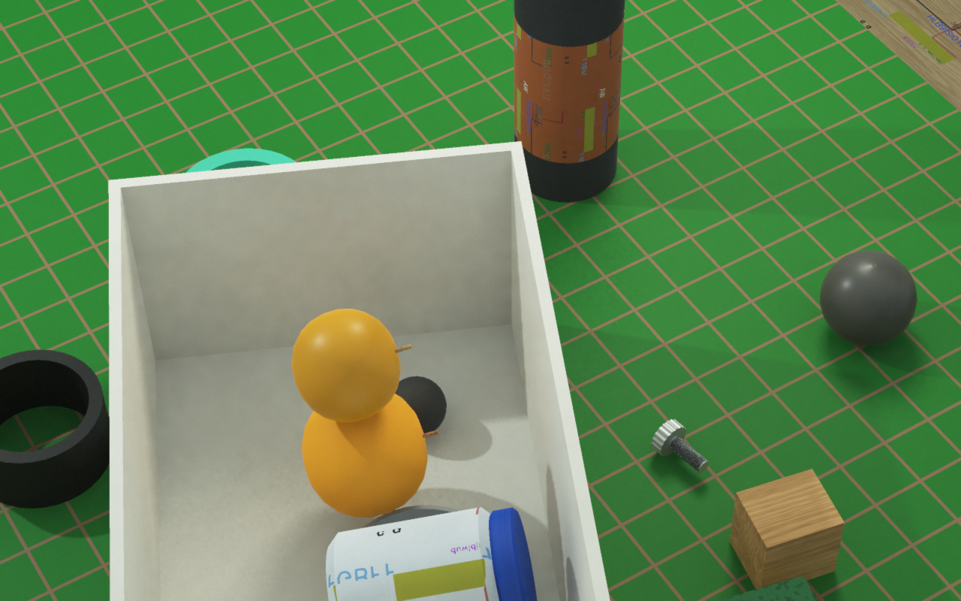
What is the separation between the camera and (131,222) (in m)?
1.321

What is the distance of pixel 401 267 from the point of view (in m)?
1.383

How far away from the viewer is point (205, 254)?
1351 millimetres

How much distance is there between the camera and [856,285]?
4.538ft

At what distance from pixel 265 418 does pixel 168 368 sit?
0.082m

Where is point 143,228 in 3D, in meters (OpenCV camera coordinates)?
(-0.214, -0.046, 1.327)

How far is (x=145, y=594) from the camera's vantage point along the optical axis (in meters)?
1.203

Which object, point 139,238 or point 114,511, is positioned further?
point 139,238

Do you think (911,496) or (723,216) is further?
(723,216)

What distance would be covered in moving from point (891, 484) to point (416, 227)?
35.0 cm

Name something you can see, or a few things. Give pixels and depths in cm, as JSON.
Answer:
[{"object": "ball", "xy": [868, 297], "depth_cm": 137.9}]

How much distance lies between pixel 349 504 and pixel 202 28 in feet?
1.759

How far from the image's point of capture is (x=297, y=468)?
1359mm

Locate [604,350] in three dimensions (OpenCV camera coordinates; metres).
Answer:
(0.085, 0.034, 1.426)

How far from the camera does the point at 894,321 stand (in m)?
1.386

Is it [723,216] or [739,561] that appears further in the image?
[723,216]

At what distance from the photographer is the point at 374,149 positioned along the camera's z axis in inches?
61.43

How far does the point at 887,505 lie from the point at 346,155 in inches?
19.13
